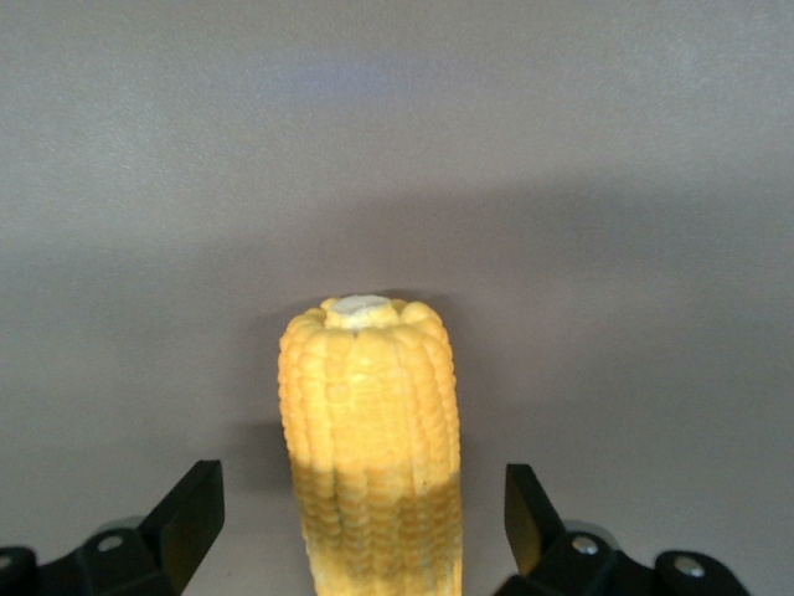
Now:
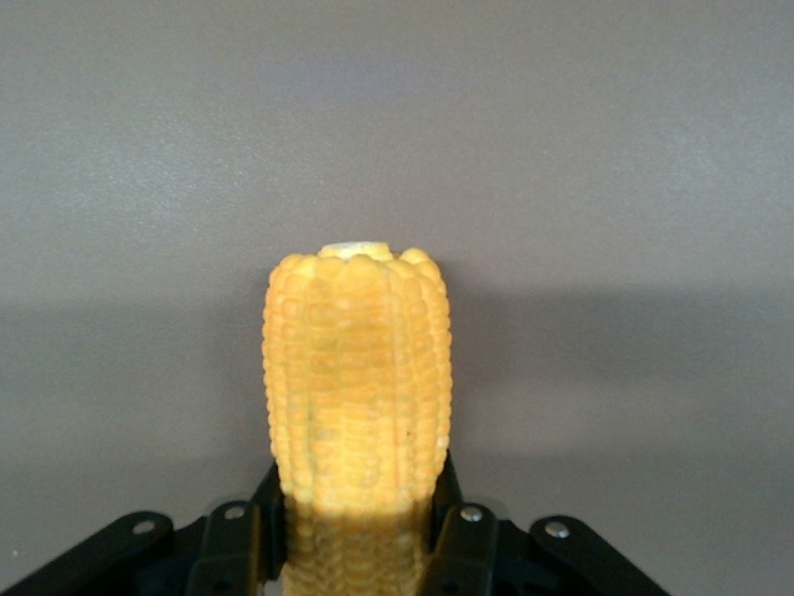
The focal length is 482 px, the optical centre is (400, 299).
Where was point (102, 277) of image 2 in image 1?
[116, 334]
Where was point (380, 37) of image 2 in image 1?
[362, 78]
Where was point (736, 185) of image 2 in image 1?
[725, 201]
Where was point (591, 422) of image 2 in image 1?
[587, 428]
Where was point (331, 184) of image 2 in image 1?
[327, 230]
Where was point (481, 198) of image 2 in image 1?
[475, 232]
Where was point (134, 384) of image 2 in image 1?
[161, 427]
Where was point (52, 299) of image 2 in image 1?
[72, 358]
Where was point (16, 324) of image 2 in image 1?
[42, 383]
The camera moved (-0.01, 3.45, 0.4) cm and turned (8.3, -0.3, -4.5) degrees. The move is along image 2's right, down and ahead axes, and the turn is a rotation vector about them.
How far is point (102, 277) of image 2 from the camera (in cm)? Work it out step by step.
Match in image 1: (116, 334)
Lens distortion: small
With the camera's turn undone = (116, 334) rotated by (-8.3, 0.3, 4.5) degrees = (110, 382)
Shift in y = 382 - 277 = 105 px
Pixels from centre = 382 - 299 = 83 px
Depth = (focal length * move down - pixels from centre * move ahead) / shift = (482 * 3.45 - 83 * 0.4) / 105 = (1662.9 - 33.2) / 105 = 1629.7 / 105 = 15.5 cm
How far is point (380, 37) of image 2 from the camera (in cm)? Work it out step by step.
Match in image 1: (362, 78)
Lens distortion: small
With the camera's turn undone = (362, 78) rotated by (-8.3, 0.3, 4.5) degrees = (380, 156)
Shift in y = 156 - 37 = 119 px
Pixels from centre = 156 - 299 = -143 px
Depth = (focal length * move down - pixels from centre * move ahead) / shift = (482 * 3.45 - (-143) * 0.4) / 119 = (1662.9 - (-57.2)) / 119 = 1720.1 / 119 = 14.5 cm
